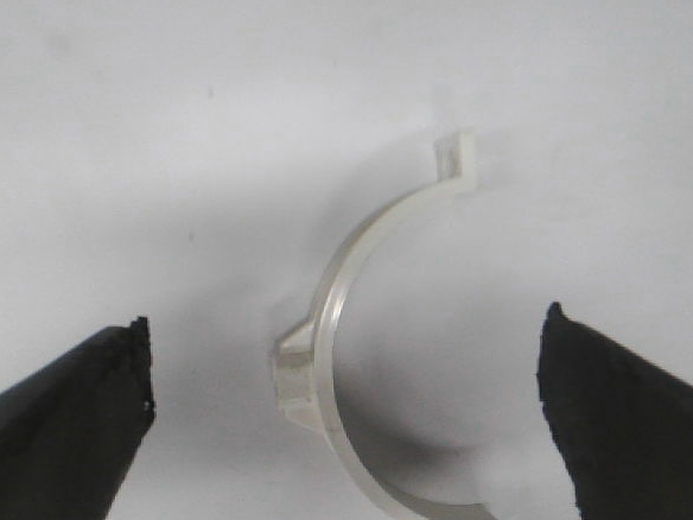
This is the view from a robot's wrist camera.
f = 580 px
Query: how much further is the surface at (586, 39) than the surface at (196, 44) from the cam
[mm]
Result: 36 mm.
Query: What is the distance between the surface at (586, 39) and the surface at (71, 52), measured point to point? [mm]
Result: 193 mm.
Query: Camera-to-surface at (351, 412) range? [mm]
Result: 207 mm.
Query: From this vantage point, how far off is the surface at (172, 31)? [mm]
Result: 194 mm.
